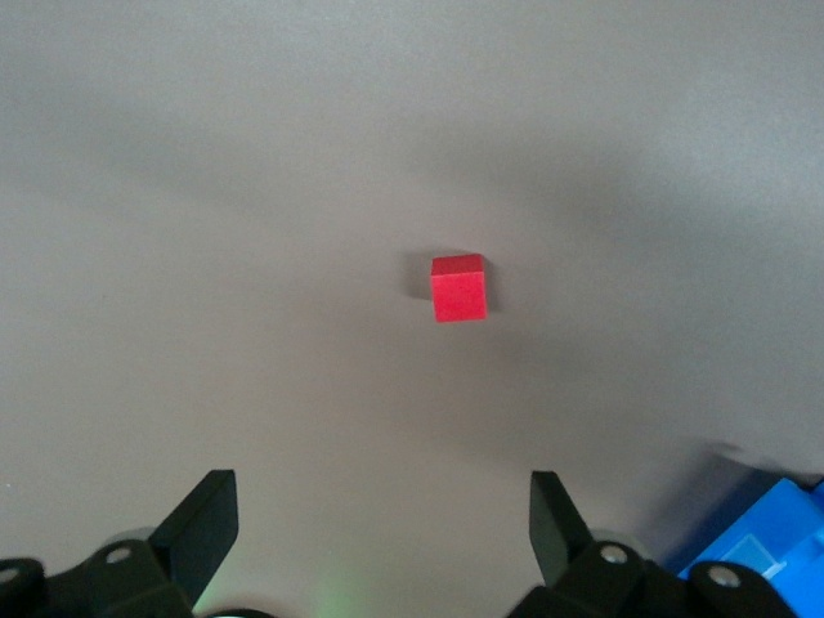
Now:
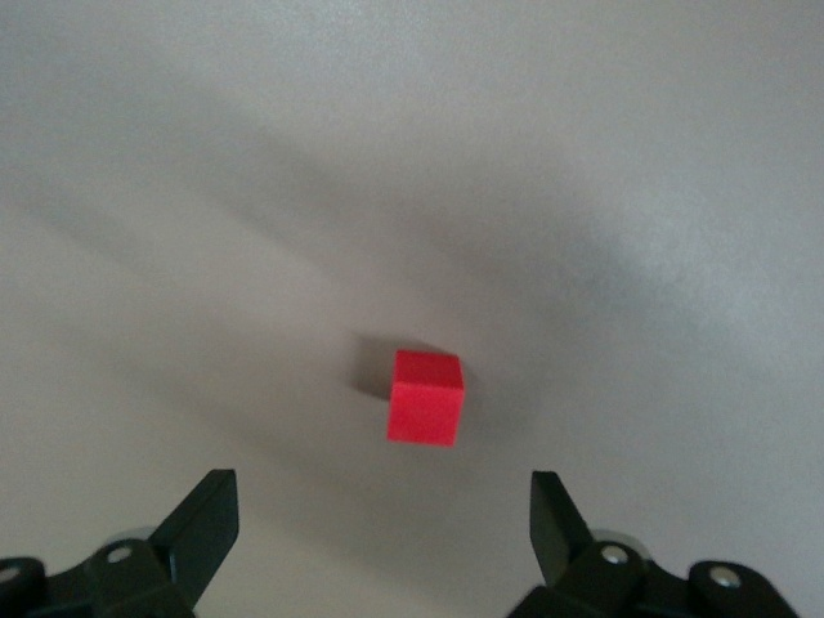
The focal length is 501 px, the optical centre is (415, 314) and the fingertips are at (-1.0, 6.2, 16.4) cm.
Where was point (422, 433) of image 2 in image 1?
[459, 311]
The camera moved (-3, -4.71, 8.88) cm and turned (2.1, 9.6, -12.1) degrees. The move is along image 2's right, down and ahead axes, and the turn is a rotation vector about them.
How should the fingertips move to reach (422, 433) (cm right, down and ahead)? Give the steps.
Match in image 1: (459, 311)
Lens distortion: small
With the camera's turn undone = (459, 311) rotated by (-2.1, -9.6, 12.1) degrees = (373, 330)
Disparity in y = 330 − 433 = -103 px
Pixels from centre = 330 − 314 = 16 px
Depth = (focal length × move down − pixels from centre × move ahead) ÷ disparity = (501 × (-4.71) − 16 × 8.88) ÷ (-103) = (-2359.71 − 142.08) ÷ (-103) = -2501.79 ÷ (-103) = 24.3 cm
Right of the camera = (x − centre x) × depth ÷ focal length = (422 − 415) × 24.3 ÷ 501 = 0.3 cm
Down from the camera = (y − centre y) × depth ÷ focal length = (433 − 314) × 24.3 ÷ 501 = 5.8 cm
From the fingertips = (right, down, depth) − fingertips = (0.3, 5.8, 24.3) − (-1.0, 6.2, 16.4) = (1.3, -0.4, 7.9) cm
Between the fingers? no
